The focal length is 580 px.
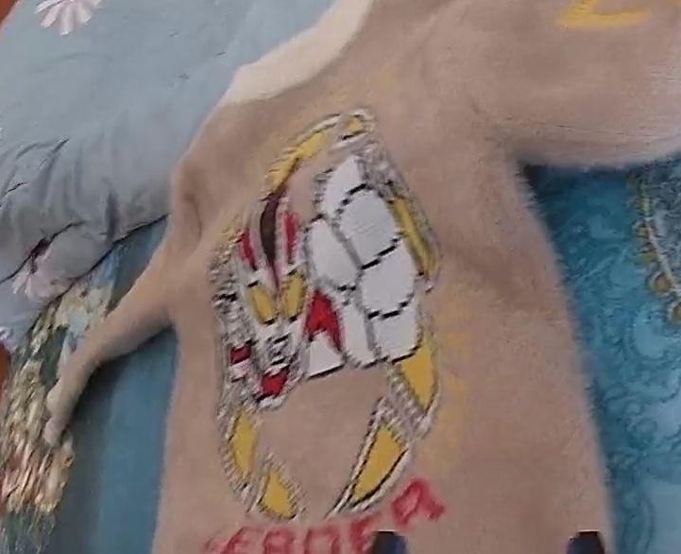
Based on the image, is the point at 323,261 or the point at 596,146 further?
the point at 323,261

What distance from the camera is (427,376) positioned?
25.8 cm

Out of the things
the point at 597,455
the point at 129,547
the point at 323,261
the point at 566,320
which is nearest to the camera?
the point at 597,455

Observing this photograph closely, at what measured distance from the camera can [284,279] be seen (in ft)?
1.149

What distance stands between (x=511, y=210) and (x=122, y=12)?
2.637 ft

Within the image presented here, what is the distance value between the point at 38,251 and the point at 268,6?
46.3 centimetres

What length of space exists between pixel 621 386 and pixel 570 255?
0.225 ft

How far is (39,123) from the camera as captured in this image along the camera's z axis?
2.387 ft

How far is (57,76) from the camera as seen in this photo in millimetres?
761

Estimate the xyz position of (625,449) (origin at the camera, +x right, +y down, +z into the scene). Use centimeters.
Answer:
(11.0, 6.5, 19.8)

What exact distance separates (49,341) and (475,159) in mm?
707

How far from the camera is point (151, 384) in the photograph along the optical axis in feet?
1.596

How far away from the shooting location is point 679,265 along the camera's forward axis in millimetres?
212

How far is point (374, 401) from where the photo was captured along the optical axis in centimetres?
27.7

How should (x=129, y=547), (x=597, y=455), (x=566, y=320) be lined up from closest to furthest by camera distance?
1. (x=597, y=455)
2. (x=566, y=320)
3. (x=129, y=547)

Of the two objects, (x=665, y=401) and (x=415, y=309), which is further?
(x=415, y=309)

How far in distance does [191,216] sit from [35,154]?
1.279 feet

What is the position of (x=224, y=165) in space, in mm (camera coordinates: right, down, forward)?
(-91, -86, 437)

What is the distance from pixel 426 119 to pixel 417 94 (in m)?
0.020

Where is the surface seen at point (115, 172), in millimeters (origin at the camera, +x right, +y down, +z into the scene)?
(-240, -117, 578)

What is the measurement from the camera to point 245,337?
0.370 meters

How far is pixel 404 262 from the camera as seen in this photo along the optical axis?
286 millimetres

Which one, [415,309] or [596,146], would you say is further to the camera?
[415,309]
